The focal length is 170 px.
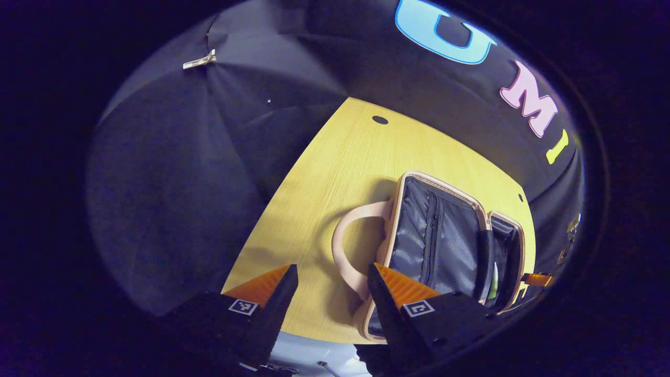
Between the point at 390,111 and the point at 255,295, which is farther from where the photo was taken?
the point at 390,111

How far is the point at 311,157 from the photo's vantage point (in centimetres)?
33.9

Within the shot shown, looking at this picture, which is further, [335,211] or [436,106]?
[436,106]

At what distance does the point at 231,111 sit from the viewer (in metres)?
0.330

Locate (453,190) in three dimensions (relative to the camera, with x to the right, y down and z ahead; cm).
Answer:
(22.1, -0.3, 25.7)

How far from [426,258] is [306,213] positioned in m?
0.202

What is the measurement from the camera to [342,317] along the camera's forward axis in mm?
173

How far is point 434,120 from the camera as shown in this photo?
494 millimetres

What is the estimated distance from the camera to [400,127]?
486 mm

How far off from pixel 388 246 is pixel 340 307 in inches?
4.88

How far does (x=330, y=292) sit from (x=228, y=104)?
50.3cm

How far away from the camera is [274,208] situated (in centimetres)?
25.7

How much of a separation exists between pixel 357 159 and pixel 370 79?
0.357 metres

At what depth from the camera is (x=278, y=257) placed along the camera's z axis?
8.39 inches

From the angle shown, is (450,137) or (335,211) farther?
(450,137)

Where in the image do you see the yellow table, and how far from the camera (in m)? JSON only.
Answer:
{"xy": [335, 173], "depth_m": 0.324}

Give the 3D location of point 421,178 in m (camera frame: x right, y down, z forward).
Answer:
(0.153, -0.026, 0.268)

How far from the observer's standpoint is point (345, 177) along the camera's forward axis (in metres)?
0.323
